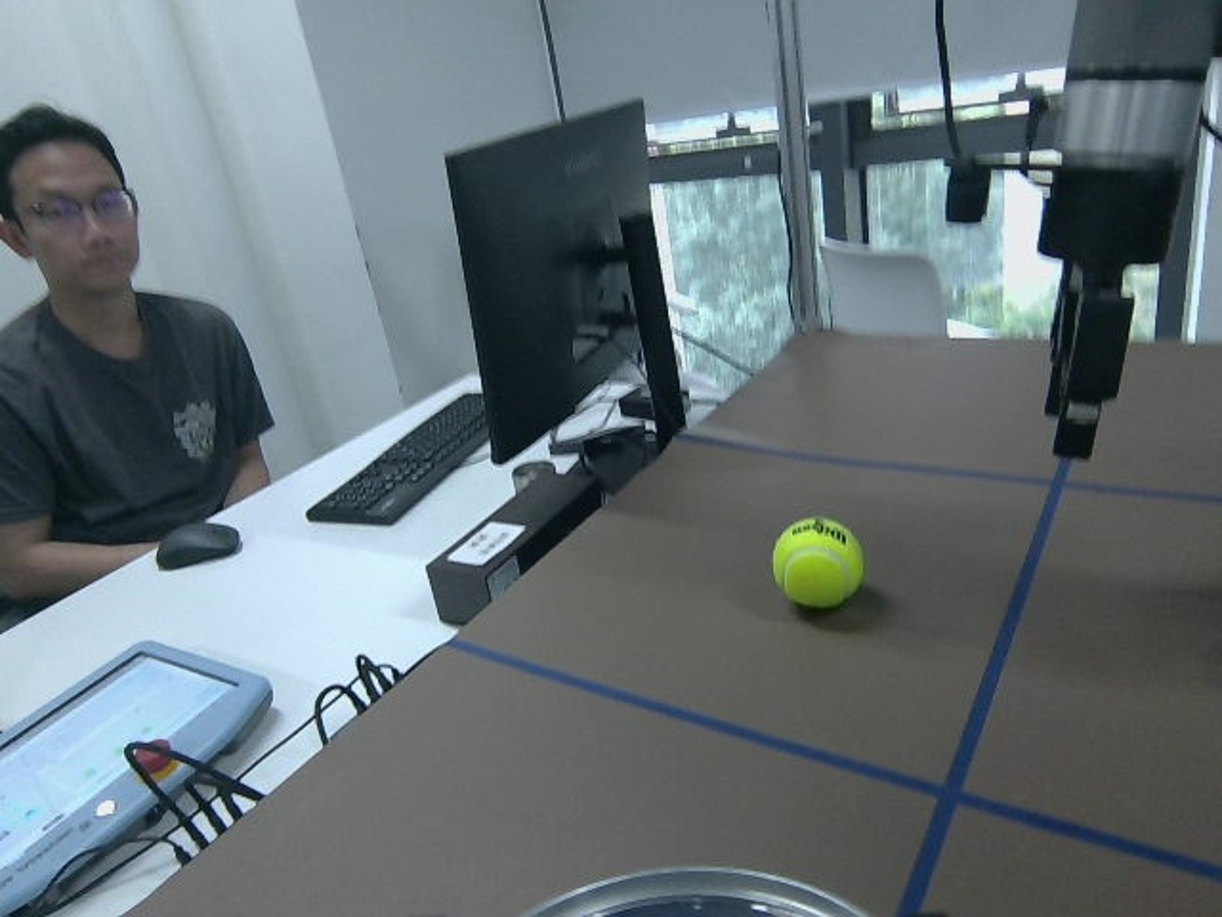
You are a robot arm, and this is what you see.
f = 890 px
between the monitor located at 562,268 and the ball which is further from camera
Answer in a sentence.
Of the two, the monitor located at 562,268 and the ball, the farther is the monitor.

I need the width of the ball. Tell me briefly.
The estimated width of the ball is 0.066m.

